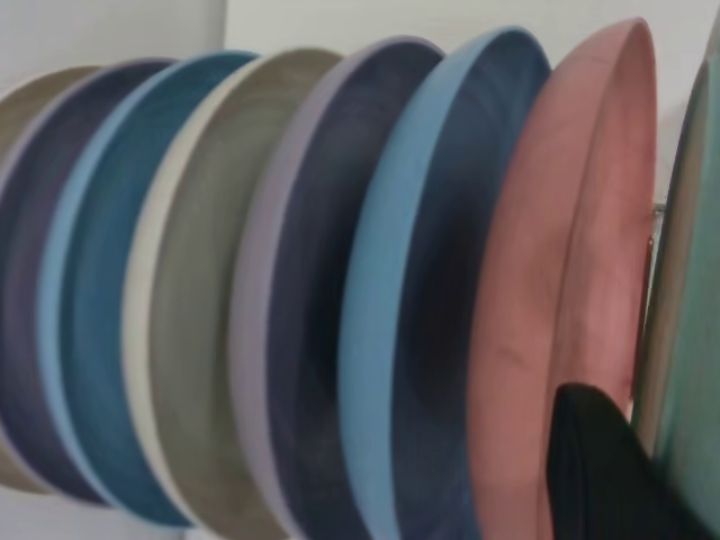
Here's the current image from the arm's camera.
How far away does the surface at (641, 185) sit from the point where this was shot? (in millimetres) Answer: The distance from the camera to the surface at (641, 185) is 293 millimetres.
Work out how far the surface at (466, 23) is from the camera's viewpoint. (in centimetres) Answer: Relative to the camera, the surface at (466, 23) sits at a depth of 36.9 centimetres.
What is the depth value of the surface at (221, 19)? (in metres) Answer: The camera is separated from the surface at (221, 19) by 0.424 metres.
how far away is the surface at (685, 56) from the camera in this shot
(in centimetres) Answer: The camera is separated from the surface at (685, 56) by 33.0 centimetres.
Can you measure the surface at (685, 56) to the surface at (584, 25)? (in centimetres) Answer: The real-world distance between the surface at (685, 56) and the surface at (584, 25) is approximately 5.0 centimetres.
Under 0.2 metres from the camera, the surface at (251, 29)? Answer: Nope.
